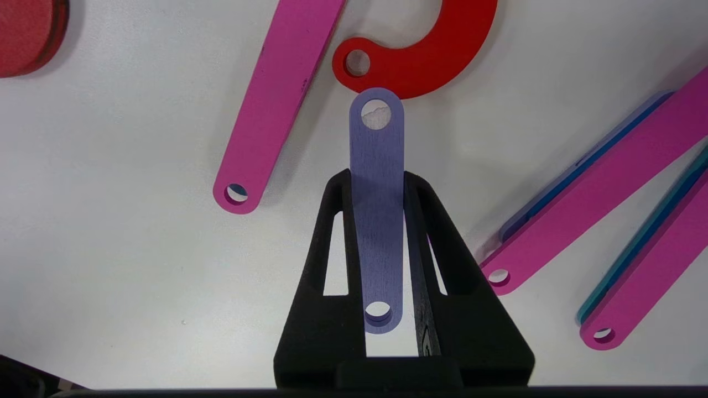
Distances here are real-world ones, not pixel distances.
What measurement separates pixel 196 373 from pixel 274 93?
0.552 feet

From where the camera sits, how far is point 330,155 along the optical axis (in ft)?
0.49

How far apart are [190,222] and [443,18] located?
137mm

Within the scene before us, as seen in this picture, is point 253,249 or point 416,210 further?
point 253,249

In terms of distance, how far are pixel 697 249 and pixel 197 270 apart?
0.736 ft

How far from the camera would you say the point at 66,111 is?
0.15m

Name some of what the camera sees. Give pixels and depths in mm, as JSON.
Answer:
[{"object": "pink strip", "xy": [276, 105], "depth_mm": 134}, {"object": "short purple strip", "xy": [376, 144], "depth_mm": 113}, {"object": "red curve", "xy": [420, 66], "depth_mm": 131}]

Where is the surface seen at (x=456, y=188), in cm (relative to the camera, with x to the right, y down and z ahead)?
(4.6, -0.3, 15.5)

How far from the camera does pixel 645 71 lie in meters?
0.14

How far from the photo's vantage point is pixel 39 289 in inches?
7.22

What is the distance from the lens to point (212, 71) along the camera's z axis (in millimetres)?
139

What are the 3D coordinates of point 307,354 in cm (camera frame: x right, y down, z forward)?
(-0.8, 3.0, 6.8)

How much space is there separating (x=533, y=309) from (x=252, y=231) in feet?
0.47

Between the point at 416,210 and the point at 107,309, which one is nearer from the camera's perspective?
the point at 416,210

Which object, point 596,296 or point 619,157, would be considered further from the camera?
point 596,296

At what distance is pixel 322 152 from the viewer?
15.0cm

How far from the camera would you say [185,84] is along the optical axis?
5.56 inches

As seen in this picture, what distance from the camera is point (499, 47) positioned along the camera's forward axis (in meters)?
0.13
